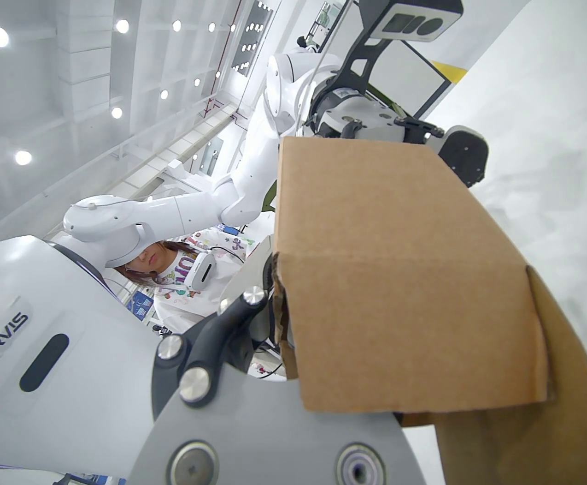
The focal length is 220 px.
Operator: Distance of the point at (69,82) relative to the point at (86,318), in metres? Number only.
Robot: 5.207
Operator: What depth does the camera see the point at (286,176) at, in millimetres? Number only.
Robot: 90
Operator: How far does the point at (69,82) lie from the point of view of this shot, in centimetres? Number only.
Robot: 306.3
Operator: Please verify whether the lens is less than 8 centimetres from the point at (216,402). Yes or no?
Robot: yes
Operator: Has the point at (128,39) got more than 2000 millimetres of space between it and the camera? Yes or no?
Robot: yes
